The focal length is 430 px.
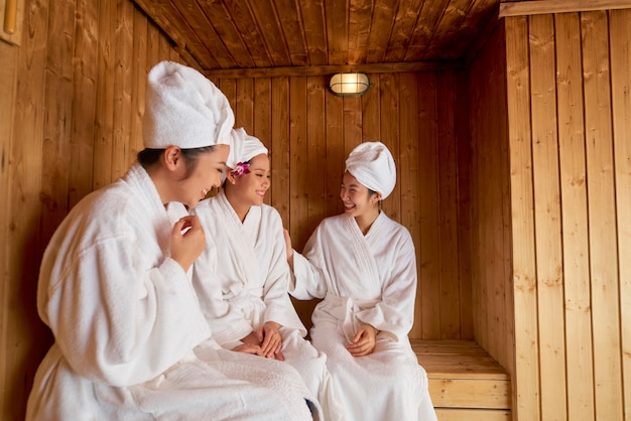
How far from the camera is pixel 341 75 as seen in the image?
106 inches

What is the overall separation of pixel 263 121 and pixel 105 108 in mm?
1175

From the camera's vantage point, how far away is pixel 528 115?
6.79 ft

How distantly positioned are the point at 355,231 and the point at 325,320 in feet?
1.70

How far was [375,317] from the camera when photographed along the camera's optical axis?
2100 millimetres

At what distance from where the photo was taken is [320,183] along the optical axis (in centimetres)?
277

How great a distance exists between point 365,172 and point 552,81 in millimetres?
1001

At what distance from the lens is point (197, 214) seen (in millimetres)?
1955

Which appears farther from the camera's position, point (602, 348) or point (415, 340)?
point (415, 340)

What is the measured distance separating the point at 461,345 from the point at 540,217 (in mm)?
947

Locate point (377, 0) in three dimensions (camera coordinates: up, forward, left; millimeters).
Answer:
(992, 2027, -293)

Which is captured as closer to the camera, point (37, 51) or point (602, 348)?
point (37, 51)

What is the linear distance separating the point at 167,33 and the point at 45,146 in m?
1.14

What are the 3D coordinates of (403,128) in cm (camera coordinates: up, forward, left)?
(52, 273, -56)

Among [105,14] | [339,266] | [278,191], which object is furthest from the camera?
[278,191]

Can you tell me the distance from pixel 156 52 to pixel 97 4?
0.53 meters

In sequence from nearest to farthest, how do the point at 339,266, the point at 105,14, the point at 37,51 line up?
the point at 37,51 → the point at 105,14 → the point at 339,266

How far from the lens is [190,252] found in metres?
1.27

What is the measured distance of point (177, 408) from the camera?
3.66ft

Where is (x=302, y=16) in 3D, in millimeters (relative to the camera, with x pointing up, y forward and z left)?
(981, 2172, 64)

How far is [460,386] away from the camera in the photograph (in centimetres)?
209

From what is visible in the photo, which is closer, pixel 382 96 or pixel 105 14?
pixel 105 14

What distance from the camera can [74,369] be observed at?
3.50ft
